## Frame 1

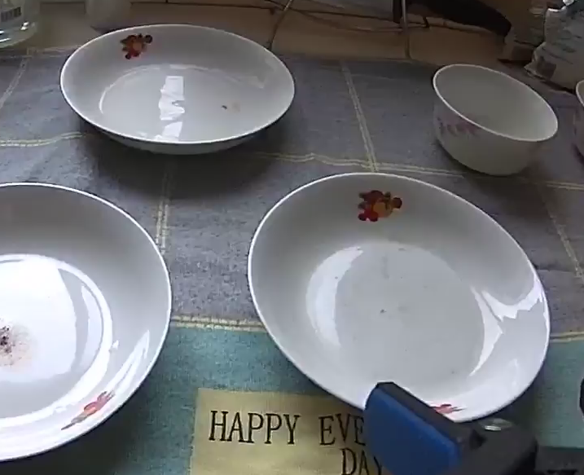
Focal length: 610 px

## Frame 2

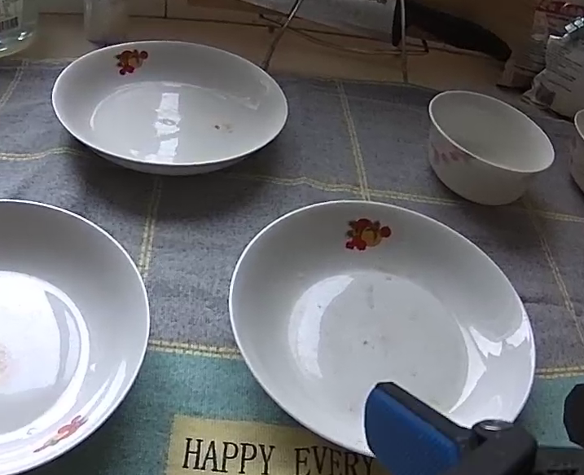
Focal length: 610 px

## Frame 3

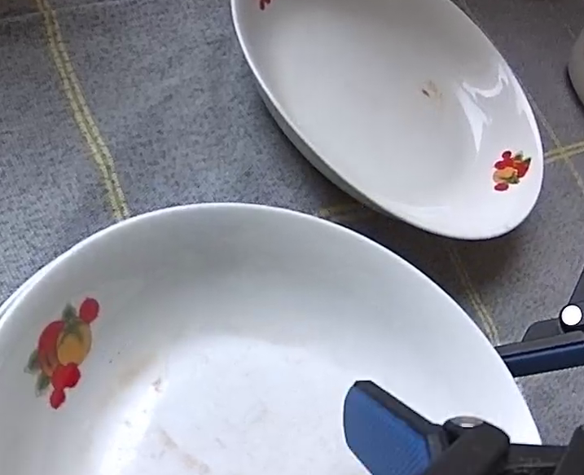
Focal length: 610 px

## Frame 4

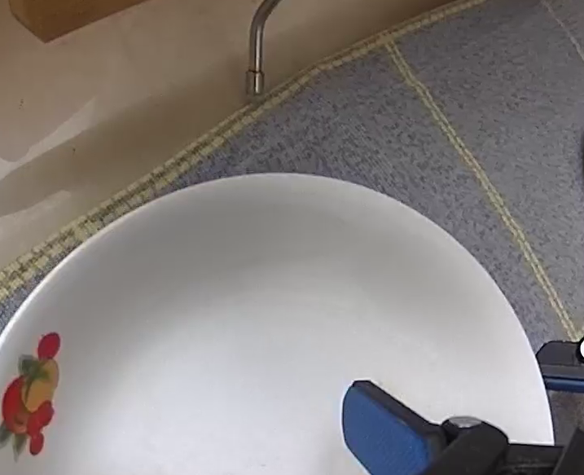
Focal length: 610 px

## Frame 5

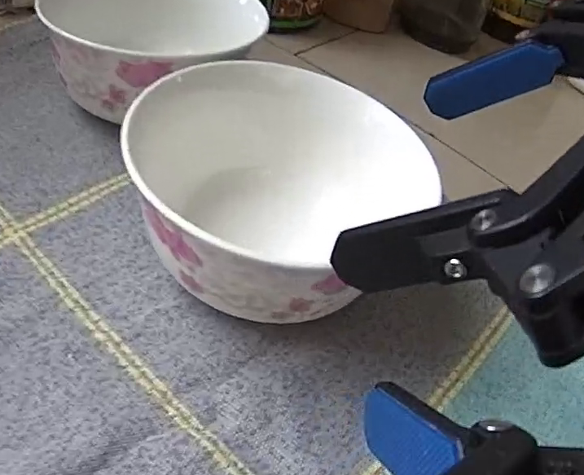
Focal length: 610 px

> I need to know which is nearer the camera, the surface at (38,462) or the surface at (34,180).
The surface at (38,462).
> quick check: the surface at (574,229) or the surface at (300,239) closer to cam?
The surface at (574,229).
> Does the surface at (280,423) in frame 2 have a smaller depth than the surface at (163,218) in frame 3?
No.
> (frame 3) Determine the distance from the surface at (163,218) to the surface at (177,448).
63 millimeters.
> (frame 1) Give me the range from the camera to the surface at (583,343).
366 millimeters.
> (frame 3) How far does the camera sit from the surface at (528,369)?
199 millimeters.
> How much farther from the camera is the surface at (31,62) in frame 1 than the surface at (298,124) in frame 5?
257 millimeters.
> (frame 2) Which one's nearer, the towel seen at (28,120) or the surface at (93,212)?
The surface at (93,212).
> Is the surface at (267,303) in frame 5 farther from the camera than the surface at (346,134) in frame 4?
No.
